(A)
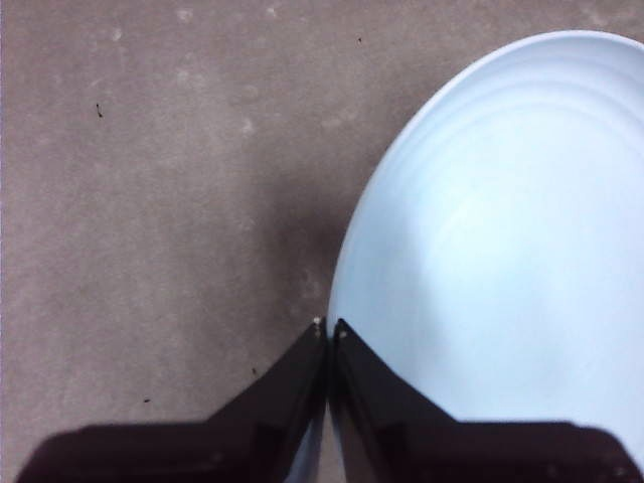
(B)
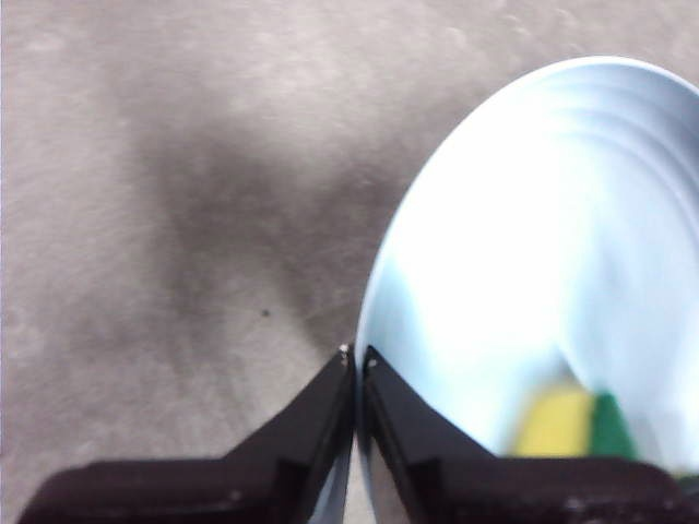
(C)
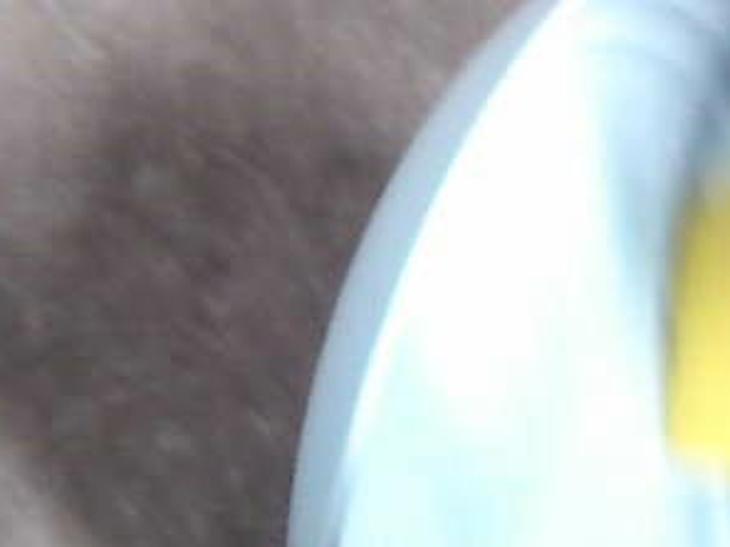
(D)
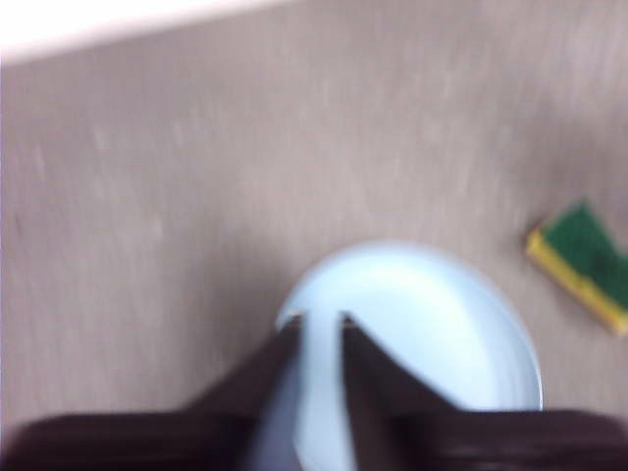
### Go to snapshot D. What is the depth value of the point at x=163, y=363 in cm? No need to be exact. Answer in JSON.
{"value_cm": 35}

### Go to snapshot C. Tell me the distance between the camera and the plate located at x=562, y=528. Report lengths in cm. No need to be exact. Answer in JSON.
{"value_cm": 18}

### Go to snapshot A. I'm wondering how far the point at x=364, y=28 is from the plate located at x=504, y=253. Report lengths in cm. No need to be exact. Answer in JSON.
{"value_cm": 33}

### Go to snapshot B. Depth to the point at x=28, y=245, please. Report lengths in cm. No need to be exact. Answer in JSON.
{"value_cm": 23}

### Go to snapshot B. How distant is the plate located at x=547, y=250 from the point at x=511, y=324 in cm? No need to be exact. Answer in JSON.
{"value_cm": 3}

